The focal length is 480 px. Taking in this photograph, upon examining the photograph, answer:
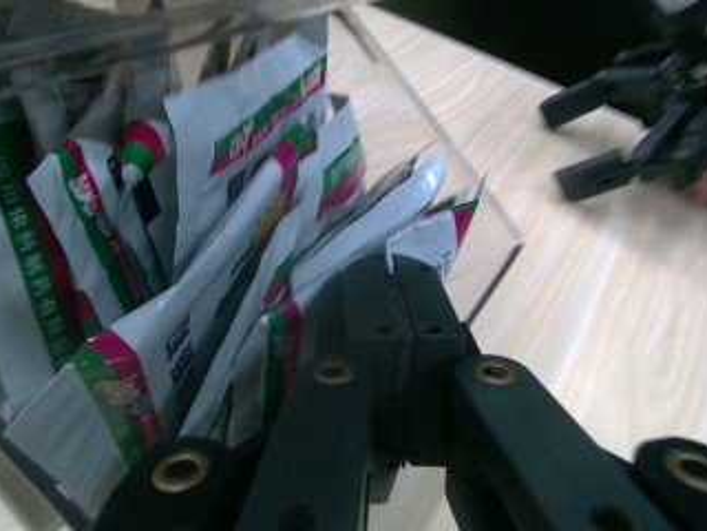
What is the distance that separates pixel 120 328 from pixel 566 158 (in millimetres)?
355

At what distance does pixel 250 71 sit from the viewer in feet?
0.286

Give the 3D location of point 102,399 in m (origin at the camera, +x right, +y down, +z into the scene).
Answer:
(-0.036, 0.019, 0.067)

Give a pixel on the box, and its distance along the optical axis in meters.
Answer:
(460,164), 0.320 meters

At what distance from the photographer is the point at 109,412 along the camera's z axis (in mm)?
65

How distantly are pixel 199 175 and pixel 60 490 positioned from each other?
0.050 meters

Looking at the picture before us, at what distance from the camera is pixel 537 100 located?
0.415 meters

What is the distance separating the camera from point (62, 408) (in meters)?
0.063

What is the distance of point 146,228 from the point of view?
90mm

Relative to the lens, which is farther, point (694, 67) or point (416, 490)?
point (694, 67)

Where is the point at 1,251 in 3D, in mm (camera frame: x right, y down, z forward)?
(-68, -3, 91)

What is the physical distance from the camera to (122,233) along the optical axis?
3.48 inches

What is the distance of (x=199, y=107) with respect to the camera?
7.5 cm

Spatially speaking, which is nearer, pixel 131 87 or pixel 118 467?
pixel 118 467

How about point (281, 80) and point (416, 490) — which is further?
point (416, 490)

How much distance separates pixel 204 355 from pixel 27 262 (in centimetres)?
4.4

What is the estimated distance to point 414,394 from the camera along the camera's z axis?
8.1 centimetres

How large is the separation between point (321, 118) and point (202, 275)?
59 millimetres
